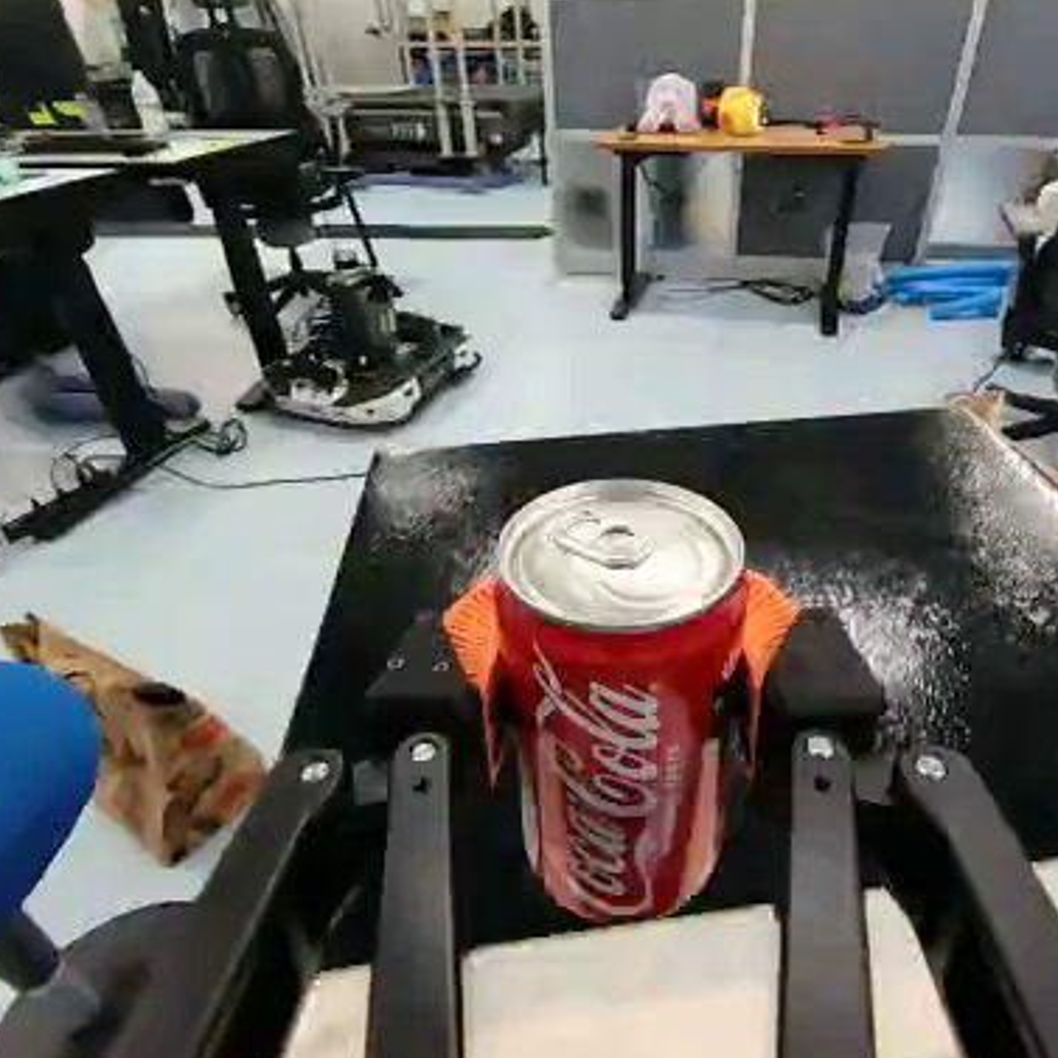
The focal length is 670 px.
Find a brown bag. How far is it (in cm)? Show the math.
Pixel: (175, 775)
Edge pixels: (15, 624), (224, 820)
Apparent size = sqrt((224 - 15)^2 + (820 - 624)^2) = 287 px
True size: about 42.7 cm
Depth = focal length * true size / apparent size = 670 * 42.7 / 287 = 99.7 cm
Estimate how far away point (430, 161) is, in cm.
510.9
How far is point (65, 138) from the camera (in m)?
1.73
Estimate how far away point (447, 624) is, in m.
0.17
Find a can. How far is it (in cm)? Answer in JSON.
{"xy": [624, 753], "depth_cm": 15.3}
